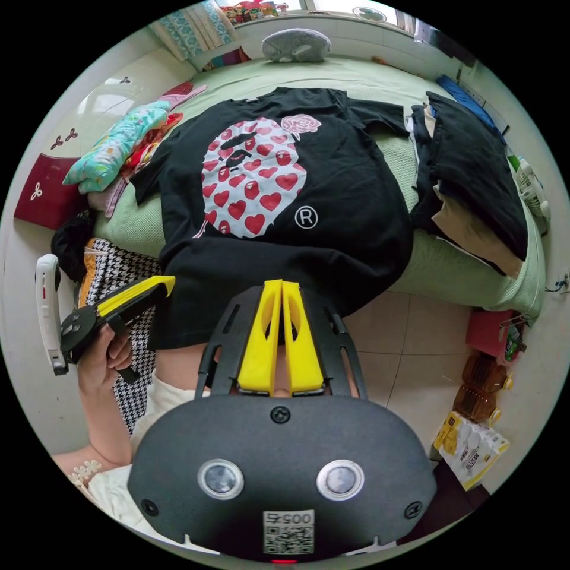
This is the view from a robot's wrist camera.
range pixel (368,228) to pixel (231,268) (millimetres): 222
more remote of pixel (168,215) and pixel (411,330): pixel (411,330)
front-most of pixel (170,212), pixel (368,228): pixel (368,228)
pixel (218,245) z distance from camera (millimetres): 240
